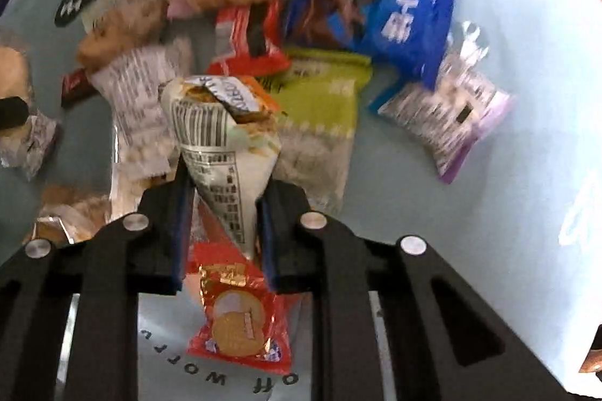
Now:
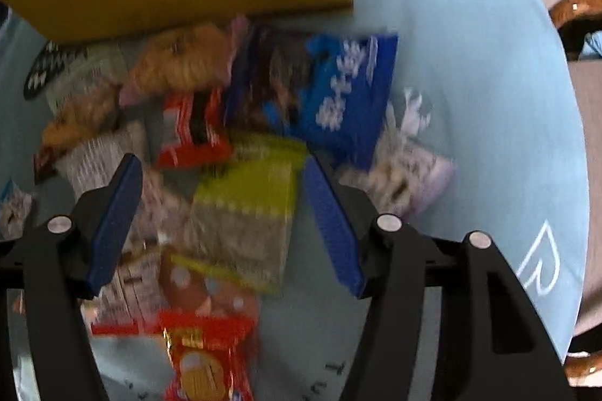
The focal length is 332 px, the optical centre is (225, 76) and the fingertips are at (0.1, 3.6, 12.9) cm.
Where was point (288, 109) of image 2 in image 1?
[352, 23]
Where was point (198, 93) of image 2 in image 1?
[255, 6]
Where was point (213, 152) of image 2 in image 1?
[271, 64]
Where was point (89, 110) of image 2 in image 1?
[134, 20]
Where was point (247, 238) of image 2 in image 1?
[305, 157]
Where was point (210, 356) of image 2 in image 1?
[252, 296]
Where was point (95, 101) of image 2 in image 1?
[141, 11]
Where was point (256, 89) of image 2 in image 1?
[318, 3]
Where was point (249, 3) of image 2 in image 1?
out of view
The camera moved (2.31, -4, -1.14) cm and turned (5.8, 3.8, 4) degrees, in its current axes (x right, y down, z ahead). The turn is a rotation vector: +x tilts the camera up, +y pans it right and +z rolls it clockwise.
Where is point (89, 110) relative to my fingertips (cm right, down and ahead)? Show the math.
Match in image 1: (134, 20)
Lens distortion: too large to triangulate
Depth ≈ 25.5 cm
Right of the camera ≈ -11.1 cm
Down from the camera ≈ 2.7 cm
Offset = (right, down, depth) - fingertips = (-11.1, 2.7, 25.5) - (0.1, 3.6, 12.9) = (-11.2, -0.9, 12.6) cm
If I closed now, would that point be between the fingertips? no
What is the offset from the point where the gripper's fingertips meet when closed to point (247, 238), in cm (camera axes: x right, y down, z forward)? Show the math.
Match in image 1: (305, 157)
Lens distortion: too large to triangulate
Depth ≈ 19.2 cm
Right of the camera ≈ 1.4 cm
Down from the camera ≈ 10.2 cm
Offset = (right, down, depth) - fingertips = (1.4, 10.2, 19.2) - (0.1, 3.6, 12.9) = (1.3, 6.6, 6.3) cm
If I closed now, would that point be between the fingertips? no
